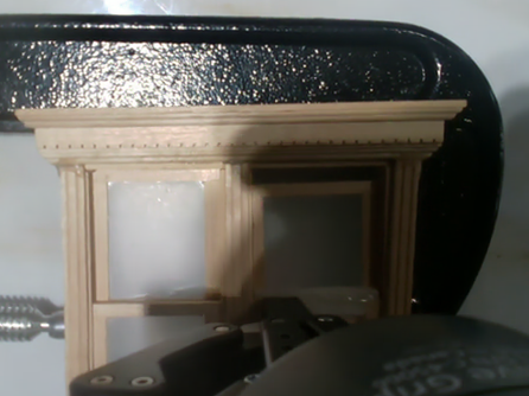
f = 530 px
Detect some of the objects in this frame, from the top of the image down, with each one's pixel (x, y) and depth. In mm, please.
1. miniature wooden window frame: [397, 135], 195 mm
2. miniature wooden window frame: [363, 189], 212 mm
3. miniature wooden window frame: [390, 198], 206 mm
4. miniature wooden window frame: [104, 307], 215 mm

